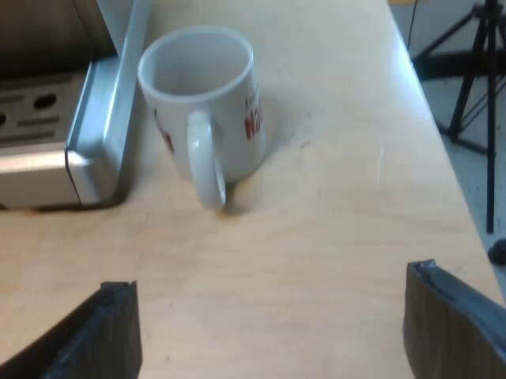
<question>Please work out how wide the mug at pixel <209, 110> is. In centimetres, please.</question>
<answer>7.9</answer>
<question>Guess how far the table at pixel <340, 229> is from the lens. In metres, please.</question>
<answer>0.350</answer>
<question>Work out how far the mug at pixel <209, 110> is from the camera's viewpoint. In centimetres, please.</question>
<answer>32.1</answer>
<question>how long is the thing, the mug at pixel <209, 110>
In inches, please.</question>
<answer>4.8</answer>
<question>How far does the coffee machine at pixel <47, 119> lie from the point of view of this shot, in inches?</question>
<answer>14.6</answer>
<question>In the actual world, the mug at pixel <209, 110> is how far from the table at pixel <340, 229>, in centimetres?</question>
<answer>12.6</answer>
